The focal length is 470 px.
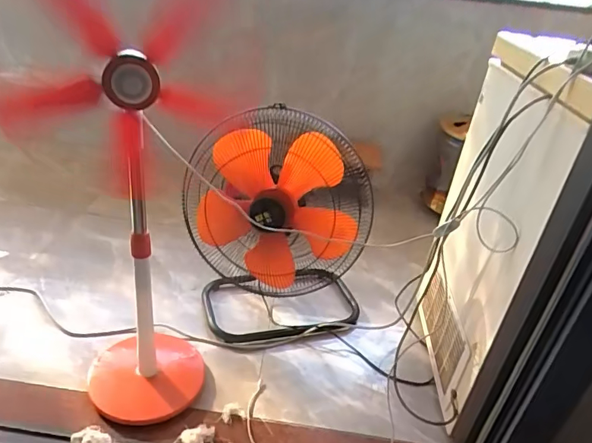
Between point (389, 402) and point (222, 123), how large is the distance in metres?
0.783

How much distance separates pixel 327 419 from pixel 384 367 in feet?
0.902

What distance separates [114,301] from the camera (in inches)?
50.05

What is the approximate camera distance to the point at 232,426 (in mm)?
1010

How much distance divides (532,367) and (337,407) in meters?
0.515

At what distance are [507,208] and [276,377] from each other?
644 mm

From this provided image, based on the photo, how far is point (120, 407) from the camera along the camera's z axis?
3.276ft

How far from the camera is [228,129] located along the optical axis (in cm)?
116.2

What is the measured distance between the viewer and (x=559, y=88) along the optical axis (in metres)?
0.787

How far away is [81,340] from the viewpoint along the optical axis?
1141mm

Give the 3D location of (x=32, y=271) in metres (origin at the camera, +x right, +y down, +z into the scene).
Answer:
(-0.748, 0.142, 1.298)

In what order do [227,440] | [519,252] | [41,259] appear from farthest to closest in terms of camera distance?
1. [41,259]
2. [227,440]
3. [519,252]

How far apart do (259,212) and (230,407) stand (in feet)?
1.503

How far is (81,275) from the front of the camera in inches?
51.55

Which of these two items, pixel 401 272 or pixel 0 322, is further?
pixel 401 272

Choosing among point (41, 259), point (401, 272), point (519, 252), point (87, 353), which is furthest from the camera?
point (401, 272)

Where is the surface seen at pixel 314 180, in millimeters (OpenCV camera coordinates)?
(44, -98, 1115)

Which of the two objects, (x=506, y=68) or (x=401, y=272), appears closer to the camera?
(x=506, y=68)

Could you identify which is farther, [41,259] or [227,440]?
[41,259]

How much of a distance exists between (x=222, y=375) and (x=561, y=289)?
0.770 metres

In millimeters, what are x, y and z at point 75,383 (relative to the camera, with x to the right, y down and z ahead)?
(-501, 368, 1036)

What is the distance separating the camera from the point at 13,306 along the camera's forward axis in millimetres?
1193

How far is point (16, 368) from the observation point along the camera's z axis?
3.557ft
